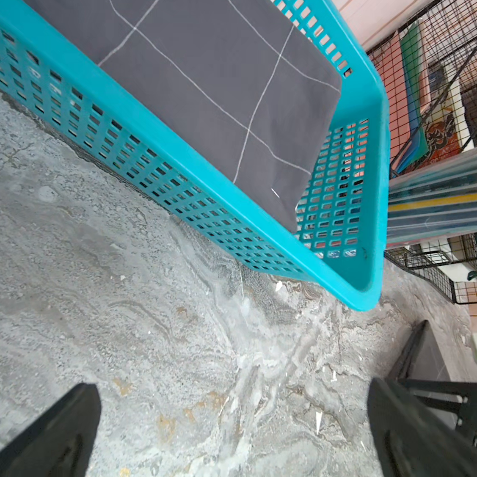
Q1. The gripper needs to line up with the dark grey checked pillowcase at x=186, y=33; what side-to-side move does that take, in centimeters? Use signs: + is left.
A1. 3.4

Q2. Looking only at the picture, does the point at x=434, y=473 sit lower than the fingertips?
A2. yes

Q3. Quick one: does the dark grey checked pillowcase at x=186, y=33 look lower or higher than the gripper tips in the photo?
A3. higher

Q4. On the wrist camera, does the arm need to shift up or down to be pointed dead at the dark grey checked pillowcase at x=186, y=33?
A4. up

